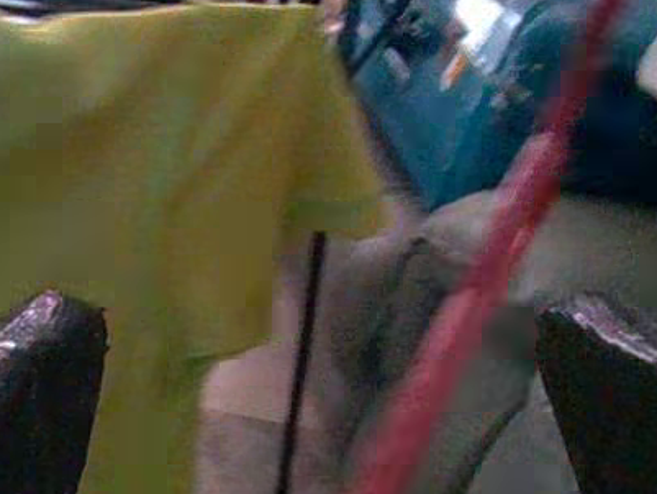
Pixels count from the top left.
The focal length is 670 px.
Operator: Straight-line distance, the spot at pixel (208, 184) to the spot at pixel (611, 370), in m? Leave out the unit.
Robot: 0.25
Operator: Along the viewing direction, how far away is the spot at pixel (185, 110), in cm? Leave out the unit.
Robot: 30
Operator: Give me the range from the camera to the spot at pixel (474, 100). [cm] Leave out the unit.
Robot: 75
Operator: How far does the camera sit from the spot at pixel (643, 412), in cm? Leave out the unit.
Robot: 8
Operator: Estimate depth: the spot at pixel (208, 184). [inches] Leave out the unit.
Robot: 12
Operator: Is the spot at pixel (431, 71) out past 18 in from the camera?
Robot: yes
